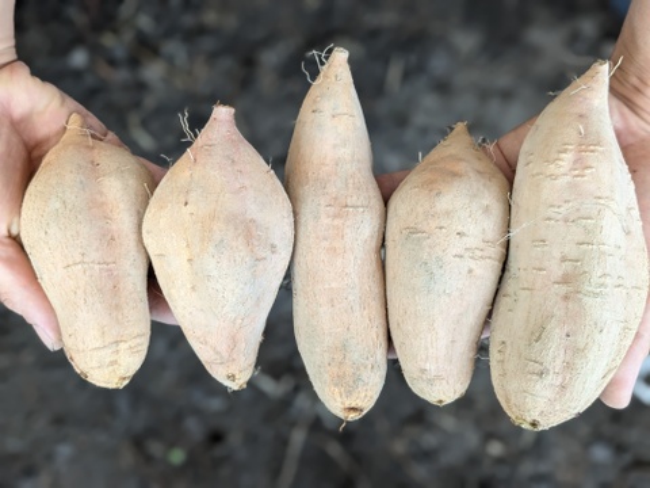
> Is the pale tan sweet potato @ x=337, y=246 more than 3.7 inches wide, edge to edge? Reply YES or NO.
NO
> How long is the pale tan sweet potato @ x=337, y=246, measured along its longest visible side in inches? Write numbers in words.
six inches
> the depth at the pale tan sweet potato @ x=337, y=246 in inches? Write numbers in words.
eighteen inches
